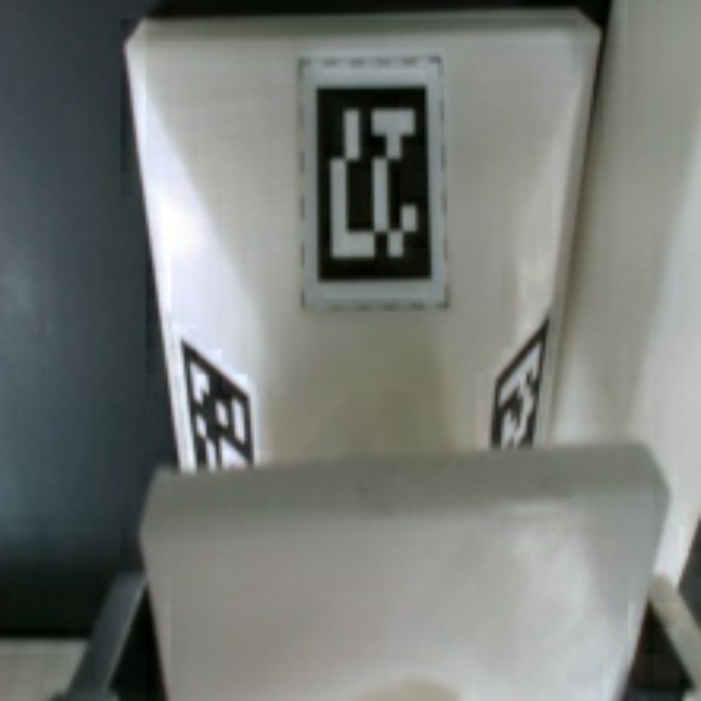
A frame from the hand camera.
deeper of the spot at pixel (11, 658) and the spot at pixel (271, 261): spot at pixel (11, 658)
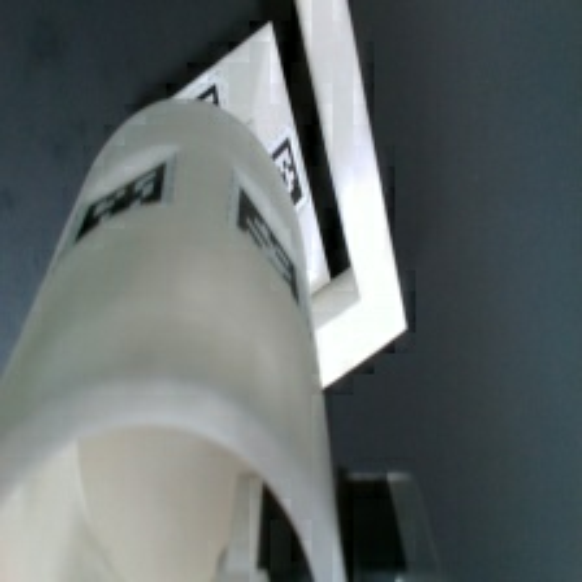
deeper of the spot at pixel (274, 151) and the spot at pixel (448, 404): spot at pixel (448, 404)
